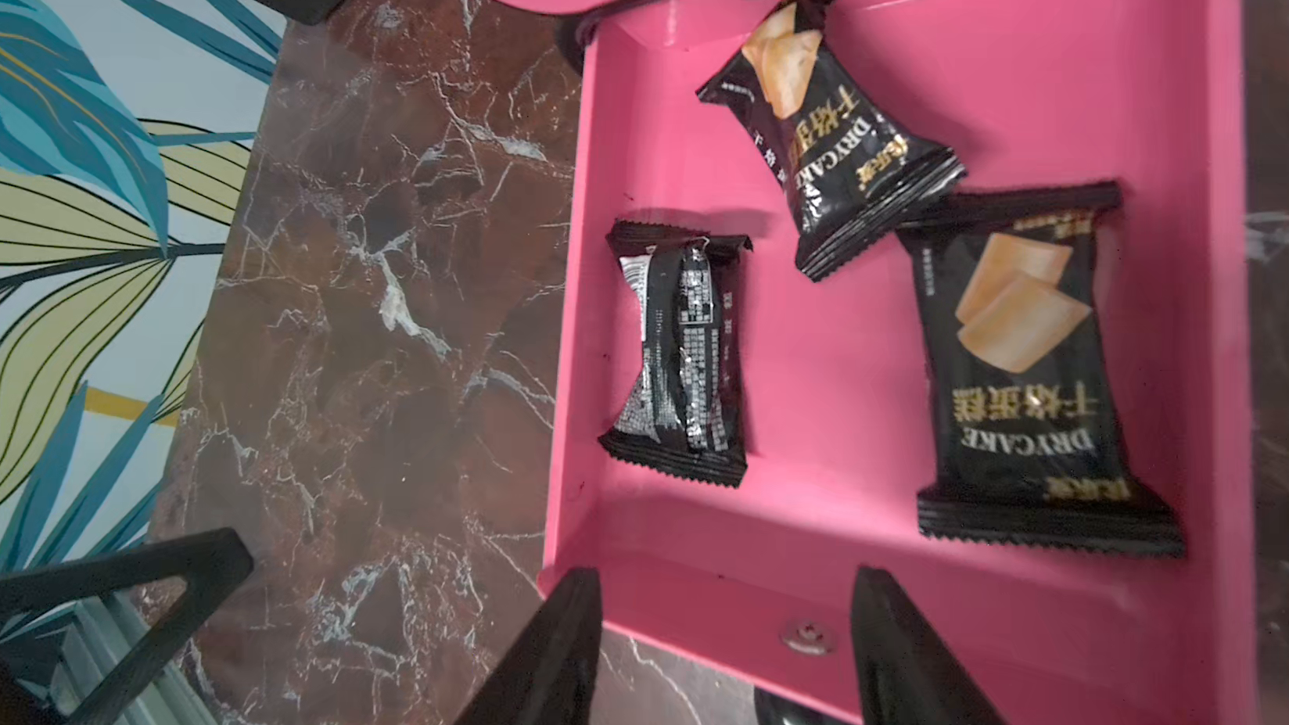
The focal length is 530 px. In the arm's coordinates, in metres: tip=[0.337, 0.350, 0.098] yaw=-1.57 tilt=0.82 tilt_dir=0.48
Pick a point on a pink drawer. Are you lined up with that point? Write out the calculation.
Pink drawer: at (838, 418)
Going straight down, the gripper lands at: (834, 530)
Offset right in the image: about 0.003 m
Offset up in the image: about 0.031 m
Image right, in the arm's axes = (cos(yaw), sin(yaw)) = (cos(-1.57), sin(-1.57)) = (0.001, -1.000)
Image up, in the arm's axes = (-sin(yaw), cos(yaw)) = (1.000, 0.001)
Move = offset right * image right + offset up * image up = 0.003 * (0.001, -1.000) + 0.031 * (1.000, 0.001) = (0.031, -0.003) m
Goal = tip + move = (0.337, 0.350) + (0.031, -0.003) = (0.368, 0.347) m
Distance to move = sqrt(0.031^2 + (-0.003)^2) = 0.031 m
Lined up (within 0.02 m)? 0.031 >= 0.02, so no
